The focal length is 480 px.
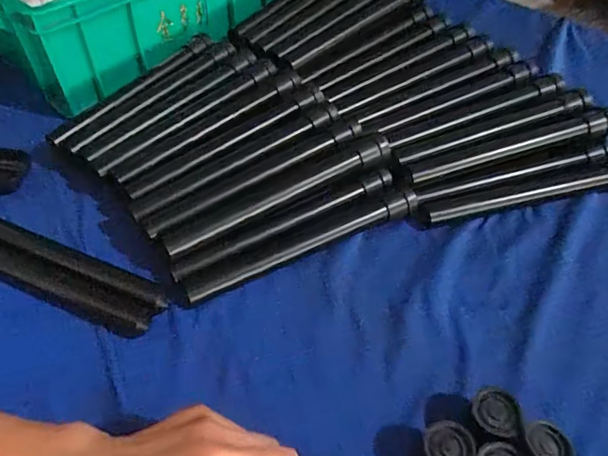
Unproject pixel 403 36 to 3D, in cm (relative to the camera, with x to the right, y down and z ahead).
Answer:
(13.4, -25.8, 65.0)

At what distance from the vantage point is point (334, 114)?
544 mm

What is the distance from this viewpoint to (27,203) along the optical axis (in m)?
0.52

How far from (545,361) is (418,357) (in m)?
0.10

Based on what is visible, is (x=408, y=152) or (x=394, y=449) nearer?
(x=394, y=449)

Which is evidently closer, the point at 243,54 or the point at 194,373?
the point at 194,373

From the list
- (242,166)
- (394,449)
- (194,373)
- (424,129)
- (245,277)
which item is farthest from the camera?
(424,129)

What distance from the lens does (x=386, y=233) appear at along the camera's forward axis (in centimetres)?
49.3

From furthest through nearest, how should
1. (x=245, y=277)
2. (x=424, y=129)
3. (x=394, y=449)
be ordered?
(x=424, y=129) → (x=245, y=277) → (x=394, y=449)

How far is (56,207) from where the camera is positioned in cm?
51.6

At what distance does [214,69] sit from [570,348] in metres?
0.48

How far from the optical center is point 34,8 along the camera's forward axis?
1.620 ft

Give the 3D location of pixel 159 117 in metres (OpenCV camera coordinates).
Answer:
(-0.163, -0.125, 0.541)

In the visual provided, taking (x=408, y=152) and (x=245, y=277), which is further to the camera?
(x=408, y=152)

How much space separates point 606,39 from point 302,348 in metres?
0.68

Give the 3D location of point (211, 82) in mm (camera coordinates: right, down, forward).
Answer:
(-112, -177, 581)

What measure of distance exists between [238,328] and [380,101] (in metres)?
0.32

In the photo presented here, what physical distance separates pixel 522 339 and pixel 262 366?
0.22 metres

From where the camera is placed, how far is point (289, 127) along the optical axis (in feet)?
1.72

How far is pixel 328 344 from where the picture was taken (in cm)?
42.1

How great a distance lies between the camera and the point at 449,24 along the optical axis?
2.165ft

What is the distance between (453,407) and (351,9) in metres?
0.51

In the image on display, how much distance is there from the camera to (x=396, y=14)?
2.153ft
